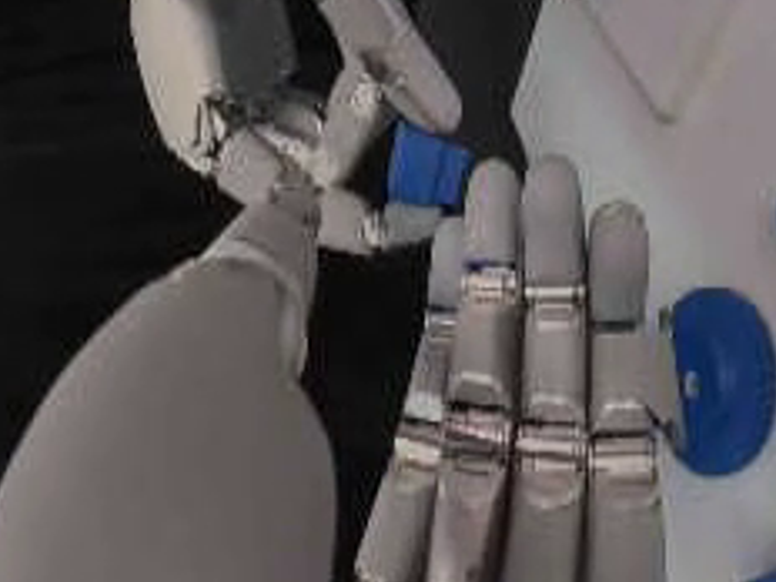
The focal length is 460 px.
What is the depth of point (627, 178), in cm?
19.5
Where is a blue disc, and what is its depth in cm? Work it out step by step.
Pixel: (727, 356)
Opposite edges: (721, 287), (733, 471)
Span in pixels = sqrt((733 - 721)^2 + (471 - 287)^2) = 184 px
True span: about 5.4 cm
Distance = focal length * true span / span in pixels = 460 * 5.4 / 184 = 13.5 cm
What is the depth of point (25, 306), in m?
0.81
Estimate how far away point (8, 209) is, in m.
0.95
